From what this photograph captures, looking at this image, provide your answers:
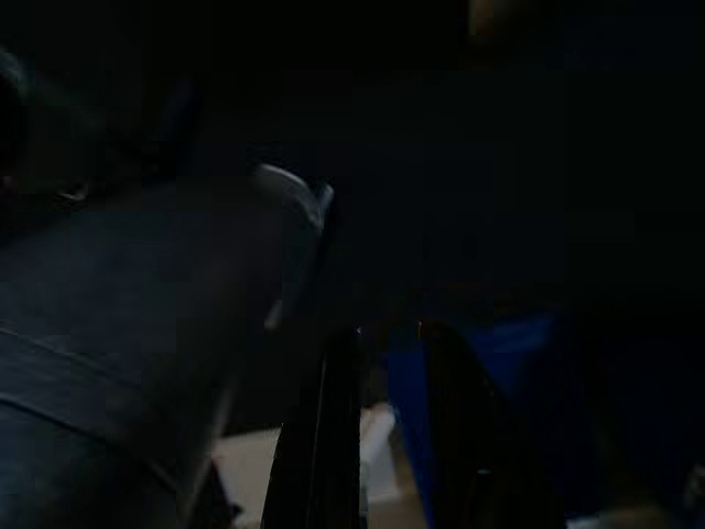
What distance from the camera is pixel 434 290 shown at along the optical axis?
62.6 cm

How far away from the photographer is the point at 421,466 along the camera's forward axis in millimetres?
681

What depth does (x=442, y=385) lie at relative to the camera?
0.268 feet

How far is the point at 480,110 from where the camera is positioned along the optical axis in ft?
1.814

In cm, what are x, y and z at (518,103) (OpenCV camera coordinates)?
(20.7, -19.1, 54.8)

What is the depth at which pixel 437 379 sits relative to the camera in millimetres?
84

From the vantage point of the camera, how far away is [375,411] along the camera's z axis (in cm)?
68.2

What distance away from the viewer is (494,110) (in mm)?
552

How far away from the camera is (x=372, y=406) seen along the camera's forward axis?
0.680m

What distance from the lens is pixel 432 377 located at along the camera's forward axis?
8.7 cm
